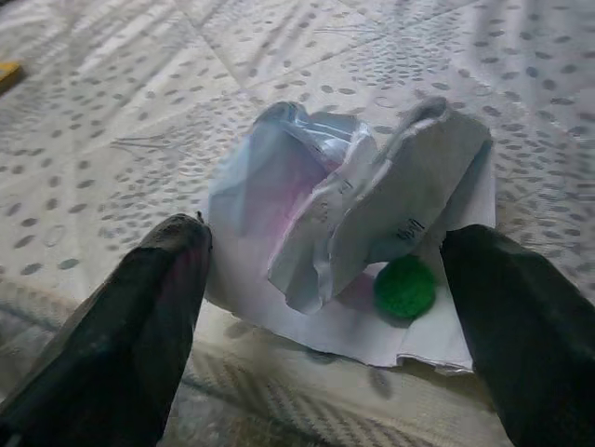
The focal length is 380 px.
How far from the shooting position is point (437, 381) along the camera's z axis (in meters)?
0.089

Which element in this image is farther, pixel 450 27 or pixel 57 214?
pixel 450 27

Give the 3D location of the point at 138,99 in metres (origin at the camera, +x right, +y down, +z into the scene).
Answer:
(-0.087, -0.068, 0.205)

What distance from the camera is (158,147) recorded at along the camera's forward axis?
0.174m

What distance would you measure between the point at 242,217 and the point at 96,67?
0.668 feet

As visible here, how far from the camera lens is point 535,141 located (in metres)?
0.136

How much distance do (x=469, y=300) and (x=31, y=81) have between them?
289mm

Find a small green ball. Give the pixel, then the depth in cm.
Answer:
(403, 288), 9.9 cm

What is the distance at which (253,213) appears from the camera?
104mm

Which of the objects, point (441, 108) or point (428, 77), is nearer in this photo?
point (441, 108)

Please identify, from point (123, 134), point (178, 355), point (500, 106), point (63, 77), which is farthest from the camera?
point (63, 77)

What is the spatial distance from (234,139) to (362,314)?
10.1 centimetres

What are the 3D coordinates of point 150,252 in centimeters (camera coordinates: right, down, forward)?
(-2.8, 0.6, 7.3)

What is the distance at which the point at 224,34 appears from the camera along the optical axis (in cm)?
23.3

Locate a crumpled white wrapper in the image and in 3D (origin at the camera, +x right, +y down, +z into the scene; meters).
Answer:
[307,177], at (0.003, -0.013, 0.106)

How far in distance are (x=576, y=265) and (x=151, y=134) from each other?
176 mm

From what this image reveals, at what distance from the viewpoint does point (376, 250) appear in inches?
3.90

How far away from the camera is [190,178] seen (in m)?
0.157

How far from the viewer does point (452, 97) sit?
0.521ft
